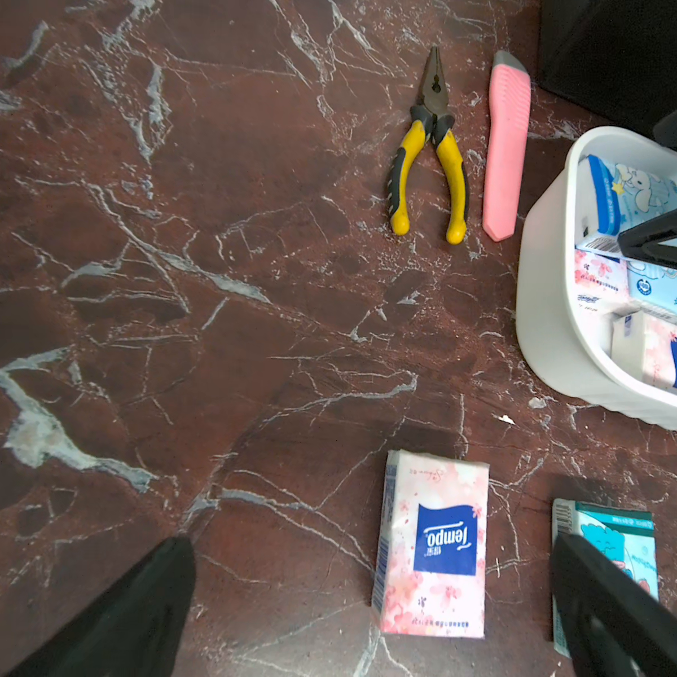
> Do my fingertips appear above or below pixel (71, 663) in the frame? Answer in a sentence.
The fingertips appear above pixel (71, 663) in the frame.
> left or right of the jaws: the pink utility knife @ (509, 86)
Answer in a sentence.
Compared with the jaws, the pink utility knife @ (509, 86) is off to the right.
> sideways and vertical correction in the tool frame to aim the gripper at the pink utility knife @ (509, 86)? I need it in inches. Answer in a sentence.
To center the pink utility knife @ (509, 86) on the tool axis, the gripper moves 4.3 in to the right and 4.7 in up.
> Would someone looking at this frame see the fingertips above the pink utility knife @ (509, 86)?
No.
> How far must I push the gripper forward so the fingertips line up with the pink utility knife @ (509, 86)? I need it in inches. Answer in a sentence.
For the fingertips to be even with the pink utility knife @ (509, 86), the arm must advance 11.3 in.
